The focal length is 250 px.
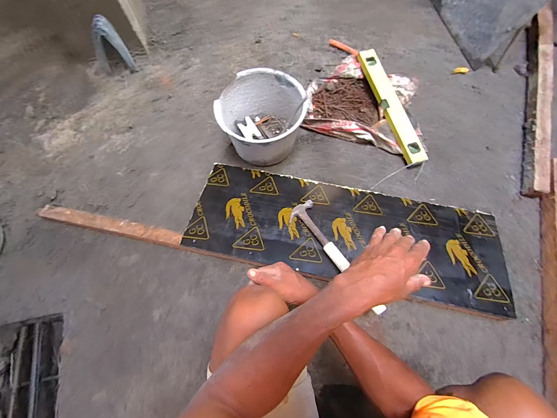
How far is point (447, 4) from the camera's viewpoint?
1.090m

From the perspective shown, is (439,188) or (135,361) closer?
(135,361)

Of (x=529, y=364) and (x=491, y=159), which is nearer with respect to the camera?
(x=529, y=364)

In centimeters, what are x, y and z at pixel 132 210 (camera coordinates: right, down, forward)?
(-49.5, 0.4, 83.5)

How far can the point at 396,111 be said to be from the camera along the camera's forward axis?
89.1cm

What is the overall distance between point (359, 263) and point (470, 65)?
1163 mm

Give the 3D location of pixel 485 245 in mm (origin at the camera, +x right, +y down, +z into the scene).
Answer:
(630, 111, 755)

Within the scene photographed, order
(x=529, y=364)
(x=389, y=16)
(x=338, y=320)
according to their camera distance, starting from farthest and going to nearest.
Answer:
1. (x=389, y=16)
2. (x=529, y=364)
3. (x=338, y=320)

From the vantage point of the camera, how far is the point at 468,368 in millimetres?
665

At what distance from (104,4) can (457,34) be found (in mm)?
1402

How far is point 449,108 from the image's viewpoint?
969 millimetres

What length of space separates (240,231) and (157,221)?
30.4cm

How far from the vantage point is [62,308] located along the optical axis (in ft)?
2.405

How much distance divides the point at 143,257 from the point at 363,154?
0.821 m

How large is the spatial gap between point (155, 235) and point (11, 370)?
54.4 cm

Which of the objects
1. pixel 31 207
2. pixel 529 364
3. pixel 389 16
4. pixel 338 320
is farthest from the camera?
pixel 389 16

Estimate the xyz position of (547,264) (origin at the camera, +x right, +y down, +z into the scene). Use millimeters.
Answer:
(797, 166, 735)

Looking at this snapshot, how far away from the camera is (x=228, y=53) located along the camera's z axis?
3.530 ft

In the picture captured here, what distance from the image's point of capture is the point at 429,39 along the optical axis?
1091 millimetres

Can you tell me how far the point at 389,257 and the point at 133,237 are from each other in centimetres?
75.7

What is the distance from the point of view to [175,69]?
3.430ft

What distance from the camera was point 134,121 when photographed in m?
0.958

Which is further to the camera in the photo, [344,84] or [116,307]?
[344,84]
